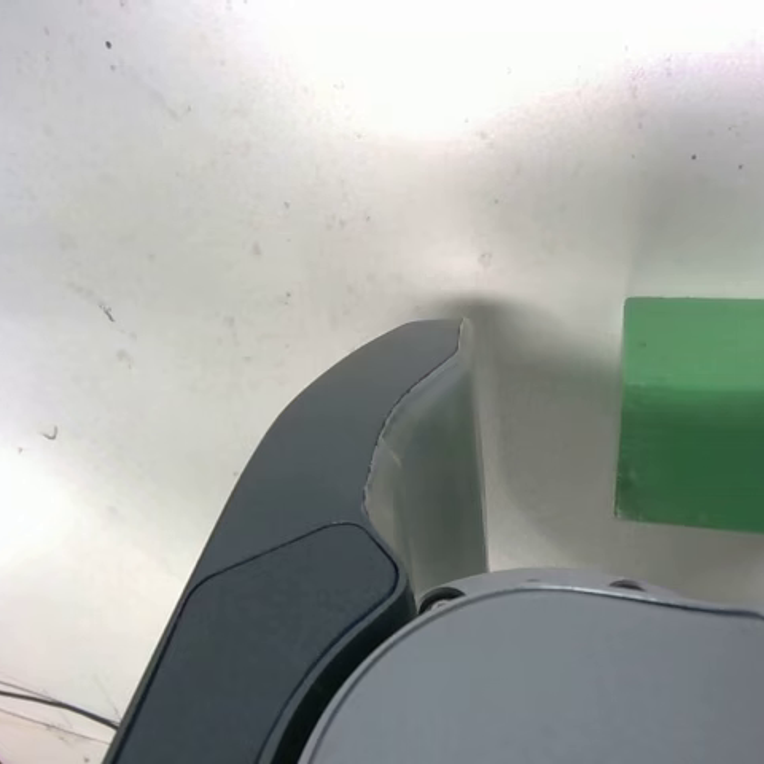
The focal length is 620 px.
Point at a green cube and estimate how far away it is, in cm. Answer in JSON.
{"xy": [723, 414], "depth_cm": 12.5}
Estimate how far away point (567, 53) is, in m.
0.129
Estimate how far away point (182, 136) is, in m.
0.159
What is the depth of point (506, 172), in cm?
14.6
